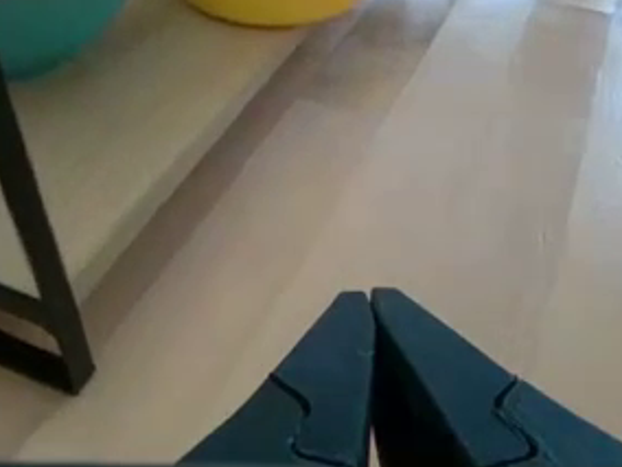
Q: Determine whether the spot at pixel (53, 207) is positioned at a distance of less than 0.4 m from the camera.
A: yes
Q: Determine whether the spot at pixel (182, 380) is positioned at a distance of less than 0.5 m from the camera.
A: yes
Q: Determine whether the spot at pixel (327, 279) is positioned at a distance of less than 0.5 m from the camera.
A: yes
Q: Determine whether the spot at pixel (112, 408) is positioned at a distance of less than 0.4 m from the camera.
A: yes
Q: Determine whether the spot at pixel (517, 40) is positioned at a distance of less than 0.22 m from the camera.
A: no
Q: Determine whether the spot at pixel (561, 156) is positioned at a distance of less than 0.43 m from the camera.
A: yes
